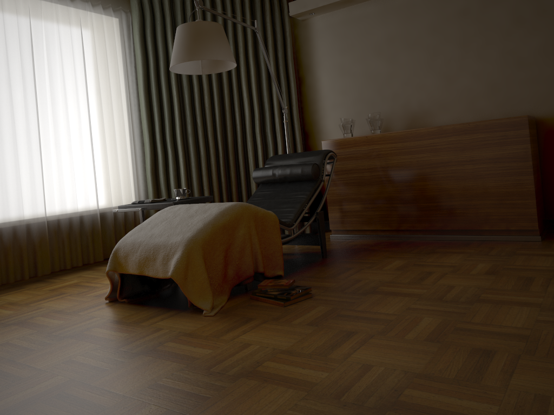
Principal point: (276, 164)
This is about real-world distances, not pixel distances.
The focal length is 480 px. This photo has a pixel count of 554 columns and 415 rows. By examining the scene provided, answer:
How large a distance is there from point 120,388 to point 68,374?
0.98ft

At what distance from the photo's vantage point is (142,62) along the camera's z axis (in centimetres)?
445

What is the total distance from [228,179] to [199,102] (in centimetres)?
80

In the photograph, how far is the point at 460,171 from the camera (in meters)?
3.65

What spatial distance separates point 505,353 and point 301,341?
732mm

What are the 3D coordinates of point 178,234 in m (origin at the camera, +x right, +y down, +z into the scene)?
(-0.52, 0.37, 2.55)

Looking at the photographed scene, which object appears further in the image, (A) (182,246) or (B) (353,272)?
(B) (353,272)

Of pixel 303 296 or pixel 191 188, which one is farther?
pixel 191 188

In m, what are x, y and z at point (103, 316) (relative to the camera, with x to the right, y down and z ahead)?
(-0.91, 0.80, 2.50)

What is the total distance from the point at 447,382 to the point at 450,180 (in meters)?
2.46

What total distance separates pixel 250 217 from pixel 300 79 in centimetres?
246

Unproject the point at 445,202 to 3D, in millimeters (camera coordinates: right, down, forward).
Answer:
(1314, 300, 3727)

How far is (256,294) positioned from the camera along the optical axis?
8.35 feet

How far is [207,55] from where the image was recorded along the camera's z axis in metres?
3.01

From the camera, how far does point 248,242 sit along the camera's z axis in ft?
9.01

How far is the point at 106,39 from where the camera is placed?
14.2 ft

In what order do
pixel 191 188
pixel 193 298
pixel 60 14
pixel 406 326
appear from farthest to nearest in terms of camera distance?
1. pixel 191 188
2. pixel 60 14
3. pixel 193 298
4. pixel 406 326

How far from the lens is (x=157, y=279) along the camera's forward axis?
2.91 m

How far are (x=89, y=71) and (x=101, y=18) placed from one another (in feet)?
1.71

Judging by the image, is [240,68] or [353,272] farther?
[240,68]

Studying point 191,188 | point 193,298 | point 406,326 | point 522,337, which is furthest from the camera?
point 191,188

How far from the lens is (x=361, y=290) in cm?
254

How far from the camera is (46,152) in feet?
12.3
